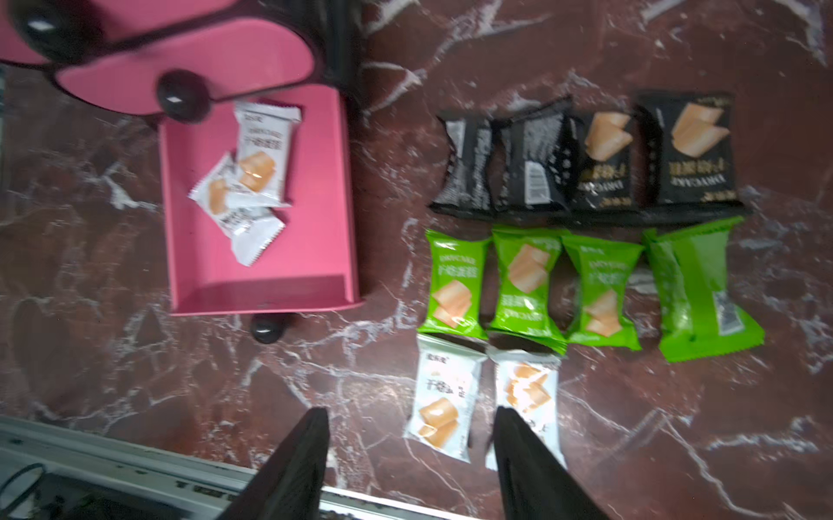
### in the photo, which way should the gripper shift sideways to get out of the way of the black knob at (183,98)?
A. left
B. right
B. right

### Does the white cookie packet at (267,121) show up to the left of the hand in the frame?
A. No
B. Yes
B. Yes

